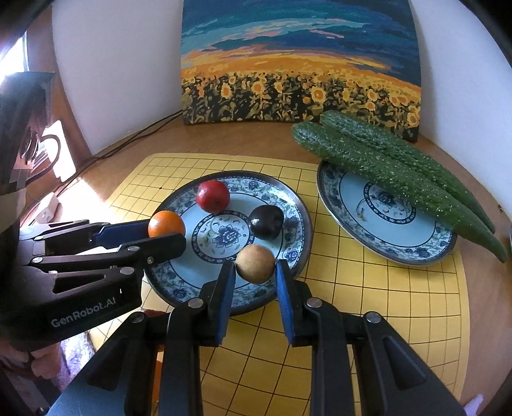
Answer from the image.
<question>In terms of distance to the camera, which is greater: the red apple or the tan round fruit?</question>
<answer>The red apple</answer>
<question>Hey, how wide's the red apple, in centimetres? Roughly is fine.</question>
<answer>3cm</answer>
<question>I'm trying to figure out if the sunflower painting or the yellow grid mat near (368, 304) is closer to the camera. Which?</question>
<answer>The yellow grid mat</answer>
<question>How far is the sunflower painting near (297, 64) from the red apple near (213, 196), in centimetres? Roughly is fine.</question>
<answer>29cm</answer>
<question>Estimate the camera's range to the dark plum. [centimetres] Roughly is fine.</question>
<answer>15cm</answer>
